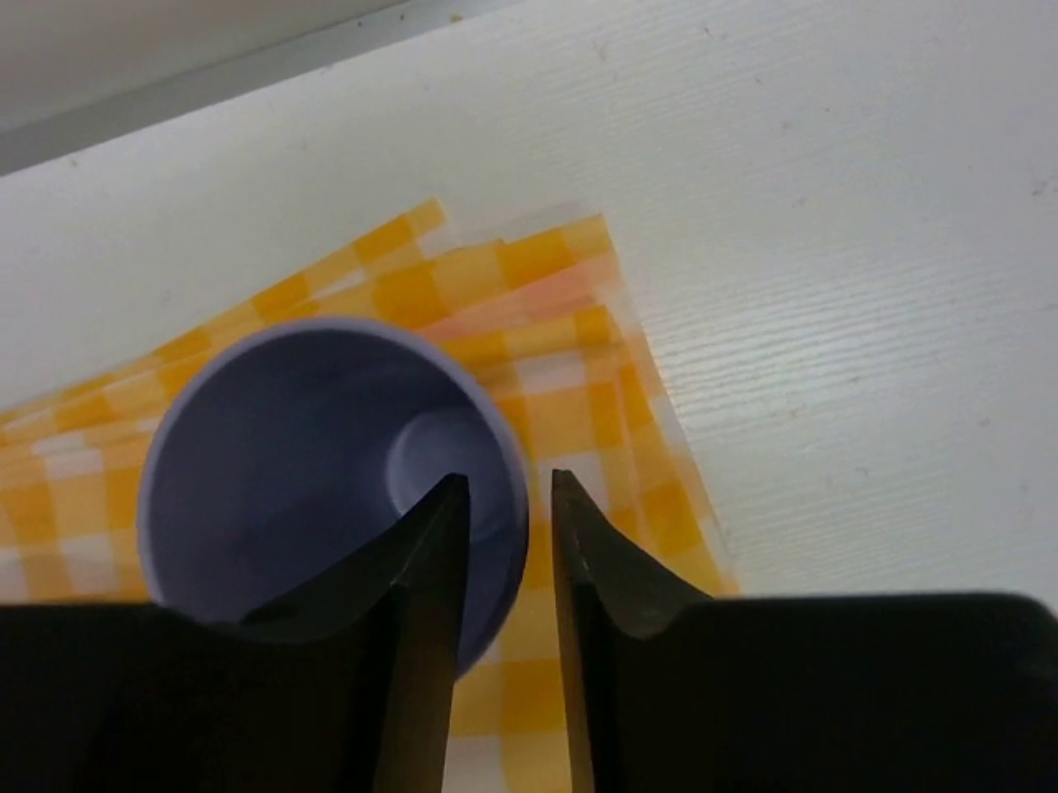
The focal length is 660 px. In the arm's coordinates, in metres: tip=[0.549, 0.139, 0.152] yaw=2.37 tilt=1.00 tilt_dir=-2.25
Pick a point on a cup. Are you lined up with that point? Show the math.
Cup: at (321, 425)
Going straight down, the gripper lands at: (564, 483)
Gap right in the image ≈ -0.061 m
Gap up in the image ≈ 0.018 m
Image right, in the arm's axes = (cos(yaw), sin(yaw)) = (cos(2.37), sin(2.37)) = (-0.717, 0.697)
Image up, in the arm's axes = (-sin(yaw), cos(yaw)) = (-0.697, -0.717)
Move = gap right · image right + gap up · image up = -0.061 · (-0.717, 0.697) + 0.018 · (-0.697, -0.717) = (0.031, -0.055) m
Goal = tip + move = (0.549, 0.139) + (0.031, -0.055) = (0.580, 0.084) m
Distance to move = √(0.031² + (-0.055)²) = 0.063 m
Lined up (within 0.02 m)? 0.063 ≥ 0.02, so no
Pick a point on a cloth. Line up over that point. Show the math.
Cloth: at (534, 313)
Going straight down, the gripper lands at: (564, 483)
Gap right in the image ≈ -0.008 m
Gap up in the image ≈ 0.064 m
Image right, in the arm's axes = (cos(yaw), sin(yaw)) = (cos(2.37), sin(2.37)) = (-0.717, 0.697)
Image up, in the arm's axes = (-sin(yaw), cos(yaw)) = (-0.697, -0.717)
Move = gap right · image right + gap up · image up = -0.008 · (-0.717, 0.697) + 0.064 · (-0.697, -0.717) = (-0.039, -0.051) m
Goal = tip + move = (0.549, 0.139) + (-0.039, -0.051) = (0.510, 0.088) m
Distance to move = √((-0.039)² + (-0.051)²) = 0.064 m
Lined up before the move (within 0.02 m)? 0.064 ≥ 0.02, so no
